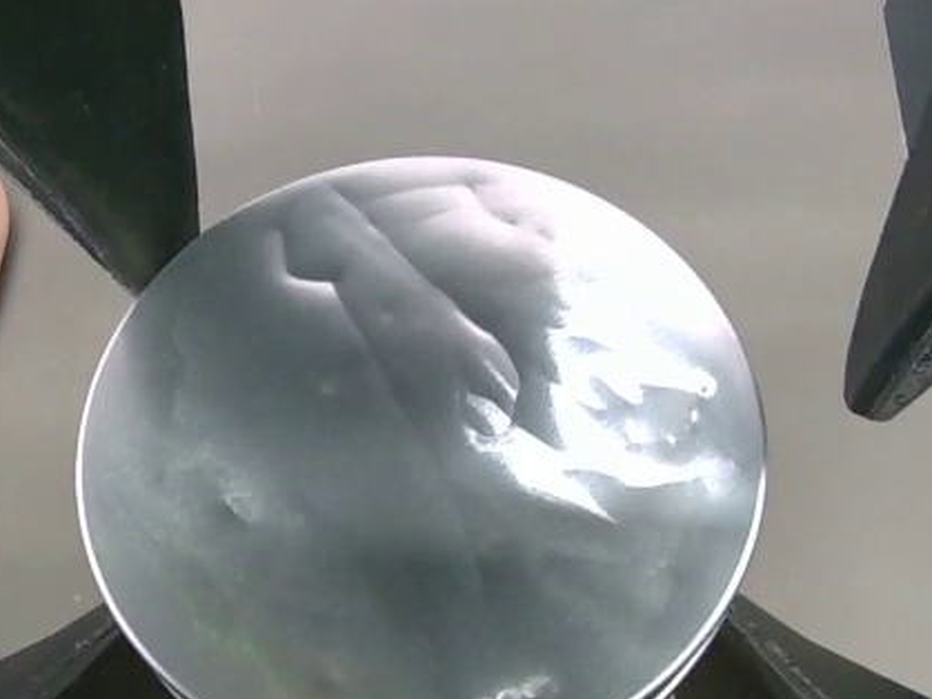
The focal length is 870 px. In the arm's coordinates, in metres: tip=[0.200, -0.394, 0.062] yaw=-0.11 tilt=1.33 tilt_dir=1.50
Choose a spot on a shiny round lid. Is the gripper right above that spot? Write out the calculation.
Shiny round lid: at (419, 468)
Spot straight below the gripper: (428, 592)
Gap right in the picture ≈ 0.009 m
Gap up in the picture ≈ -0.005 m, after correcting for the viewing angle (in raw pixels, the point is above the landing spot)
Picture right, in the arm's axes = (cos(yaw), sin(yaw)) = (cos(-0.11), sin(-0.11)) = (0.994, -0.110)
Picture up, in the arm's axes = (-sin(yaw), cos(yaw)) = (0.110, 0.994)
Move = gap right × picture right + gap up × picture up = 0.009 × (0.994, -0.110) + (-0.005) × (0.110, 0.994) = (0.008, -0.006) m
Target = tip + move = (0.200, -0.394) + (0.008, -0.006) = (0.208, -0.400) m
Distance to move = √(0.008² + (-0.006)²) = 0.010 m
Lined up (within 0.02 m)? 0.010 < 0.02, so yes
